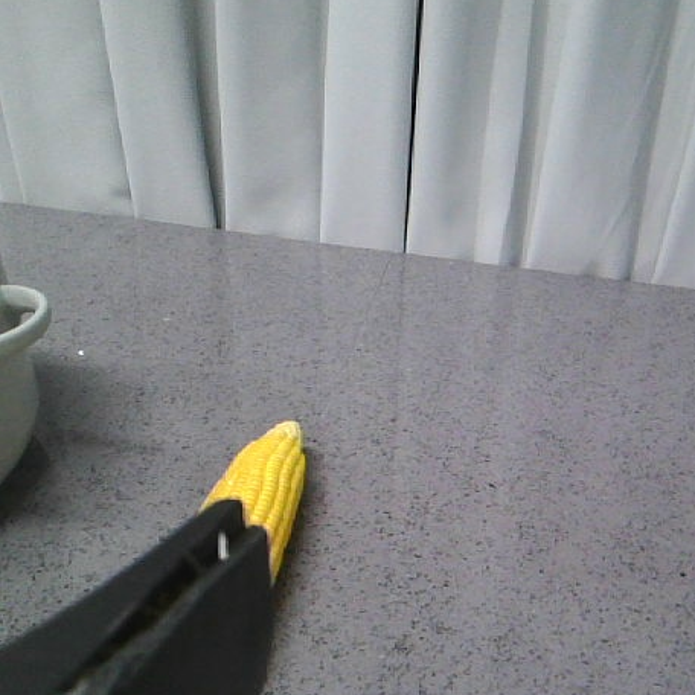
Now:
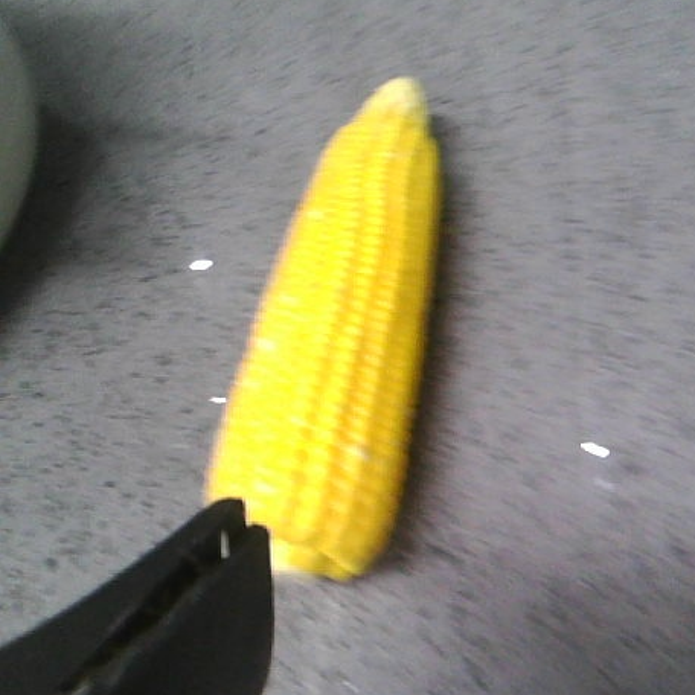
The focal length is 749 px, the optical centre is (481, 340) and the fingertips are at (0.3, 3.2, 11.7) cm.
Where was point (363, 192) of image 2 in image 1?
[262, 473]
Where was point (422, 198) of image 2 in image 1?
[296, 483]
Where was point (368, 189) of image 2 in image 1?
[265, 471]
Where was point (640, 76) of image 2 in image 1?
[435, 439]
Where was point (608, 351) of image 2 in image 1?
[395, 584]
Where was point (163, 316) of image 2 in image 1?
[95, 551]
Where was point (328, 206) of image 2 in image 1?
[239, 478]
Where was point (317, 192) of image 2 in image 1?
[232, 471]
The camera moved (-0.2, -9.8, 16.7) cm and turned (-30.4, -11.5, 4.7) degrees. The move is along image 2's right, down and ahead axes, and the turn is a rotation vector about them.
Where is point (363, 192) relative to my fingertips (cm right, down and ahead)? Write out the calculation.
Same point in image 1: (262, 473)
Lens distortion: small
Corrected for the turn = (262, 473) rotated by (30.4, 11.5, -4.7) degrees = (410, 76)
Shift in y = 76 − 192 = -116 px
Pixels from centre = 76 − 340 = -264 px
Depth = (focal length × move down − pixels from centre × move ahead) ÷ shift = (749 × (-9.8) − (-264) × 16.7) ÷ (-116) = (-7340.2 − (-4408.8)) ÷ (-116) = -2931.4 ÷ (-116) = 25.3 cm
Right of the camera = (x − centre x) × depth ÷ focal length = (363 − 481) × 25.3 ÷ 749 = -4.0 cm
Down from the camera = (y − centre y) × depth ÷ focal length = (192 − 340) × 25.3 ÷ 749 = -5.0 cm
Offset = (right, down, depth) − fingertips = (-4.0, -5.0, 25.3) − (0.3, 3.2, 11.7) = (-4.3, -8.2, 13.6) cm
Between the fingers? no
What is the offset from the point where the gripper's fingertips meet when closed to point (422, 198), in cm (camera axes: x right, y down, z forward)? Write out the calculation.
Same point in image 1: (296, 483)
Lens distortion: small
Corrected for the turn = (296, 483) rotated by (30.4, 11.5, -4.7) degrees = (445, 83)
Shift in y = 83 − 198 = -115 px
Pixels from centre = 83 − 340 = -257 px
Depth = (focal length × move down − pixels from centre × move ahead) ÷ shift = (749 × (-9.8) − (-257) × 16.7) ÷ (-115) = (-7340.2 − (-4291.9)) ÷ (-115) = -3048.3 ÷ (-115) = 26.5 cm
Right of the camera = (x − centre x) × depth ÷ focal length = (422 − 481) × 26.5 ÷ 749 = -2.1 cm
Down from the camera = (y − centre y) × depth ÷ focal length = (198 − 340) × 26.5 ÷ 749 = -5.0 cm
Offset = (right, down, depth) − fingertips = (-2.1, -5.0, 26.5) − (0.3, 3.2, 11.7) = (-2.4, -8.2, 14.8) cm
Between the fingers? no
